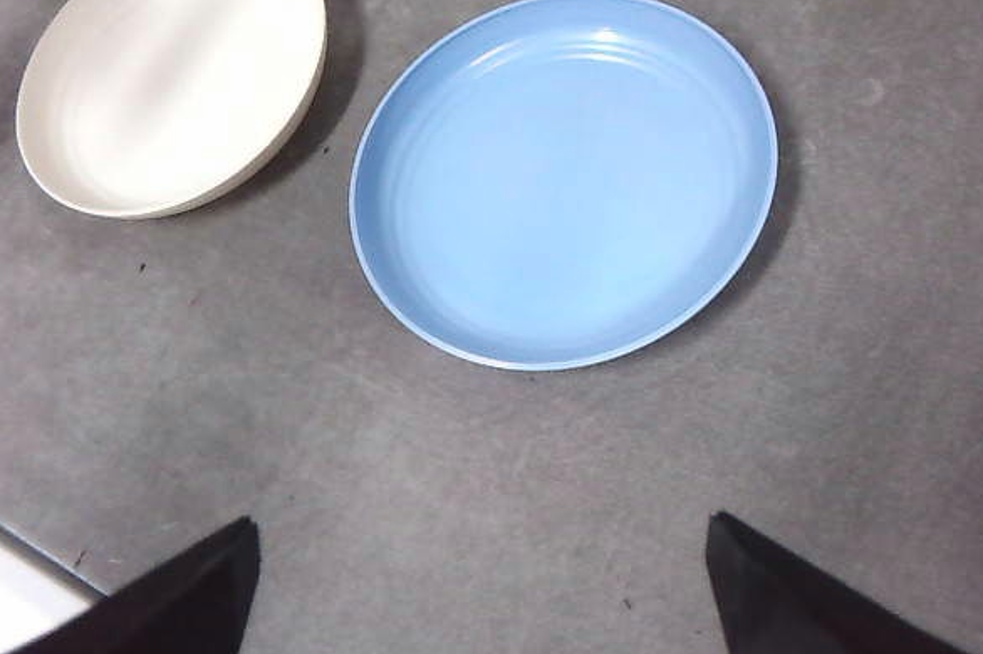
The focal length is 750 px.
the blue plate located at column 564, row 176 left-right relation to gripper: Right
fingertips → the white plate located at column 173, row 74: 43.3 centimetres
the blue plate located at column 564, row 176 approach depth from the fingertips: 27.6 centimetres
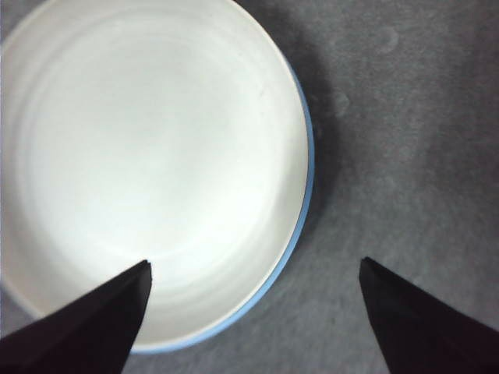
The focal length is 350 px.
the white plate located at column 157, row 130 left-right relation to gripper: Left
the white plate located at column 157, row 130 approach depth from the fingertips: 11.5 centimetres
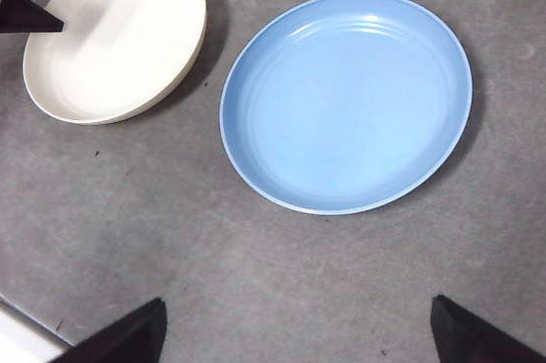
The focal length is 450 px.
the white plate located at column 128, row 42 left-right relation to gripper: Left
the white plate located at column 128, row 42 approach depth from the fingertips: 37.6 centimetres
